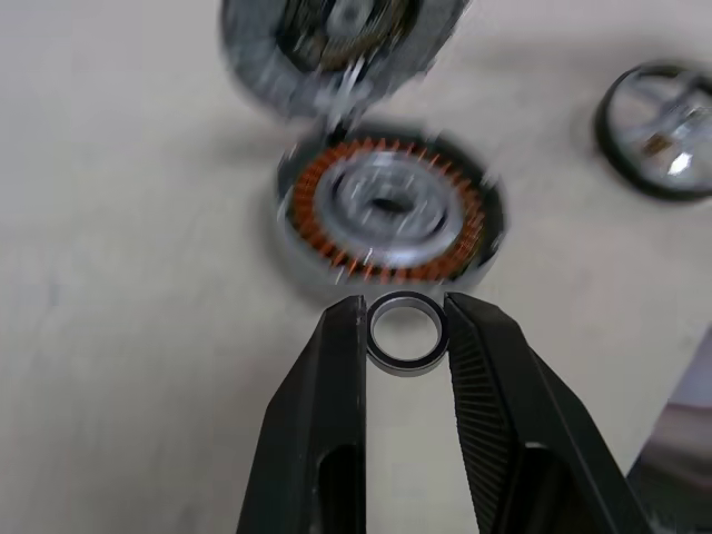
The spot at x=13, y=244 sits 14.6 centimetres from the camera.
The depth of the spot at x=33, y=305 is 13.5 centimetres.
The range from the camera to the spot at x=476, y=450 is 7.2 centimetres.
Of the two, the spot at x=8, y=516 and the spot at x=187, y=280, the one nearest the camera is the spot at x=8, y=516.
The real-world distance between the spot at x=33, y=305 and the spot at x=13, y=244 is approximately 2.7 centimetres.
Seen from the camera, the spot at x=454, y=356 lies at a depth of 8.6 centimetres.
